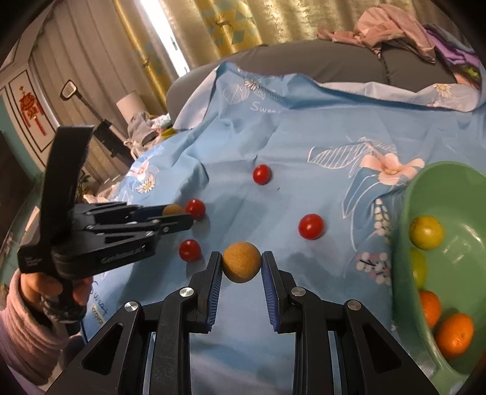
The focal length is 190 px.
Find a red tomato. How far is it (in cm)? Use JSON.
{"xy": [189, 250], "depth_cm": 21.7}
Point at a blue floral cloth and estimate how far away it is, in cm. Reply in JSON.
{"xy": [343, 155], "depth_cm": 23.1}
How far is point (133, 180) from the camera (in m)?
0.427
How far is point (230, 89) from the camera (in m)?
0.475
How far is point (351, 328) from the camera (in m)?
0.051
